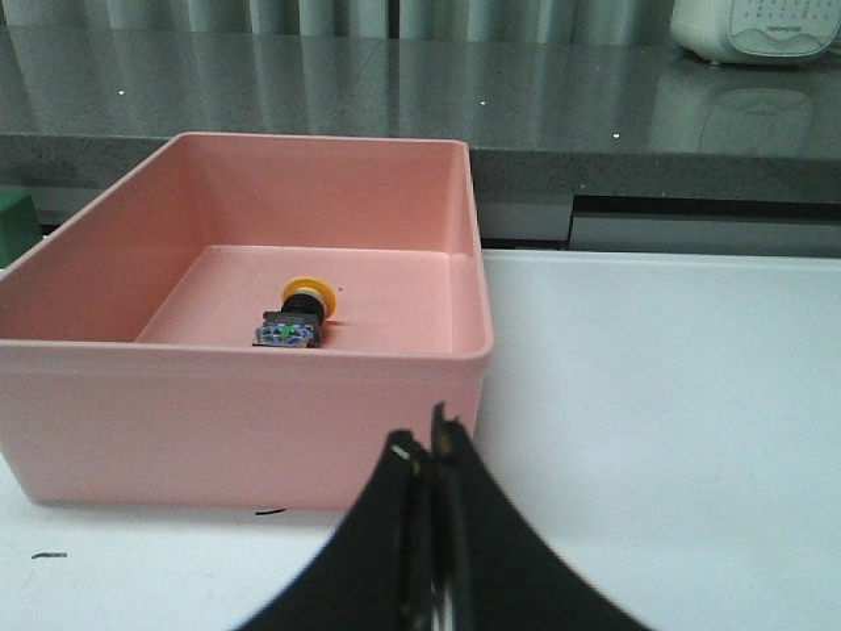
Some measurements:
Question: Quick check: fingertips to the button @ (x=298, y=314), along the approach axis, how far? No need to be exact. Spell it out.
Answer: twenty-nine centimetres

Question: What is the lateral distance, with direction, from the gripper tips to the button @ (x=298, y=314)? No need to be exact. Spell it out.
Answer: eight centimetres left

